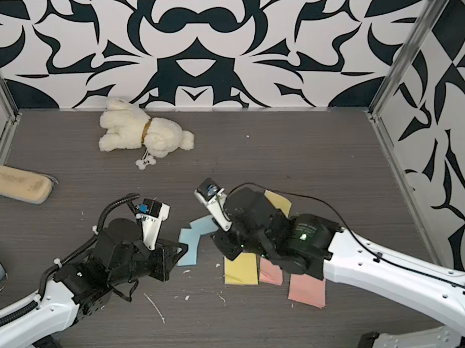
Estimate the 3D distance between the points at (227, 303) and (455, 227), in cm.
57.8
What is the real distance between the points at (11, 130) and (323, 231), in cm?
101.1
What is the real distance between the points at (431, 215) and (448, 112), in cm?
28.1
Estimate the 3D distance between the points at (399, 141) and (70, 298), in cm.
104.4
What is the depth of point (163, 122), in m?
1.071
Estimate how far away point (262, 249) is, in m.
0.568
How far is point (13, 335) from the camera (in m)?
0.490
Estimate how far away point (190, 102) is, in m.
1.246
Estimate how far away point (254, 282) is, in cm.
87.1
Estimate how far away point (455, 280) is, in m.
0.449
